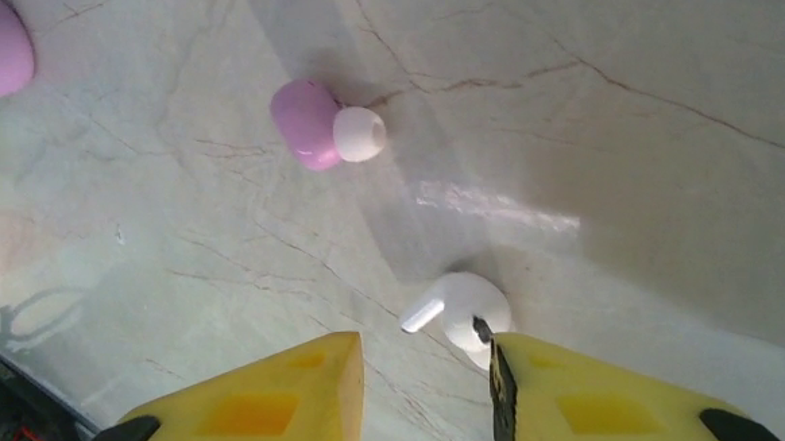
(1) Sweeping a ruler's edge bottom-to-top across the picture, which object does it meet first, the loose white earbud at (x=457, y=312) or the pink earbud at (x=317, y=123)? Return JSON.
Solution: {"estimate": "the loose white earbud"}
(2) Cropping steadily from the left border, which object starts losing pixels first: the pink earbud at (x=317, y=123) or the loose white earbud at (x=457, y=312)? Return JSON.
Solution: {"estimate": "the pink earbud"}
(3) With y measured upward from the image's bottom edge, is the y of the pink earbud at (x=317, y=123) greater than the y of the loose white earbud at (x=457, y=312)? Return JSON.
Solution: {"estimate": "yes"}
